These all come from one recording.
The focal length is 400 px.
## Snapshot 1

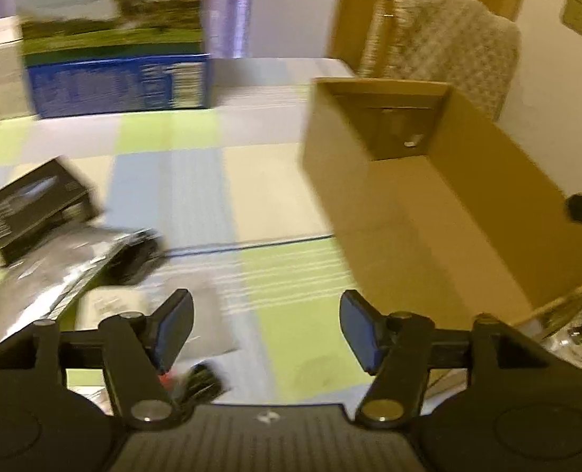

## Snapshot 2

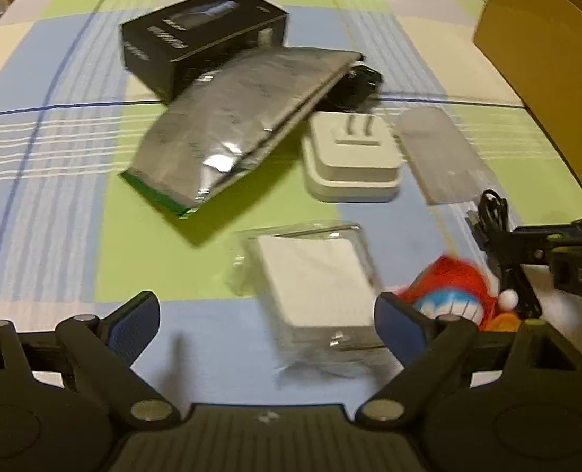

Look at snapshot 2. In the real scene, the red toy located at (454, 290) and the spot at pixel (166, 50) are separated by 245 mm, point to point.
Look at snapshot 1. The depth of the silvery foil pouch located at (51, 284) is 298 mm.
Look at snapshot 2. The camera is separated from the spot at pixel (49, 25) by 338 mm.
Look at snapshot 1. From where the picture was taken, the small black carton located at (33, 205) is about 349 mm away.
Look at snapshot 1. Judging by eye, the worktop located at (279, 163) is 522 mm from the camera.
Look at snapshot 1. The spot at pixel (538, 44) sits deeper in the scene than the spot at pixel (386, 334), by 643 mm.
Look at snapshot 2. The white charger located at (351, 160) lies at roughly 242 mm from the camera.
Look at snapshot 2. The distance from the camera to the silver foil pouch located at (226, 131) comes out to 221 mm.
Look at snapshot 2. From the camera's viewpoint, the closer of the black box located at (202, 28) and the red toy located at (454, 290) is the red toy.
